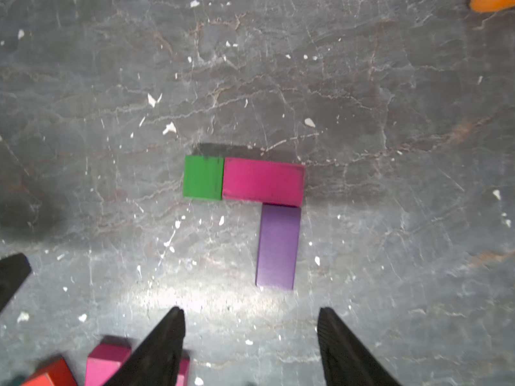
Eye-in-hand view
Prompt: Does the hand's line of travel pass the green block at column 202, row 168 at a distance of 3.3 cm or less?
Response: No.

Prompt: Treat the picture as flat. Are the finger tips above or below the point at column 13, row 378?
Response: Above.

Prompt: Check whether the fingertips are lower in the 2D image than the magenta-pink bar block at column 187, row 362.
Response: No.

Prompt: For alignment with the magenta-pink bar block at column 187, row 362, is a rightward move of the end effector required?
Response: No.

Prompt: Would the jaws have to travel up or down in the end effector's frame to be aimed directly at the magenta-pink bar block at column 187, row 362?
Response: down

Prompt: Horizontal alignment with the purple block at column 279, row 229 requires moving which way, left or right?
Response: right

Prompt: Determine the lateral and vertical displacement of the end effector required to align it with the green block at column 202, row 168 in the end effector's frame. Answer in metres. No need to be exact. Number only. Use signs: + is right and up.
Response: (-0.04, 0.03)

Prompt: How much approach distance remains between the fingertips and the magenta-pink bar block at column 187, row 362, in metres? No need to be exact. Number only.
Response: 0.04

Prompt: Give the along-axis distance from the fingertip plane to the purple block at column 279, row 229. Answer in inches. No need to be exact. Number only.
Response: 3

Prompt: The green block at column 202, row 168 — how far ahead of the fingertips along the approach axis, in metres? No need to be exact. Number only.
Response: 0.09

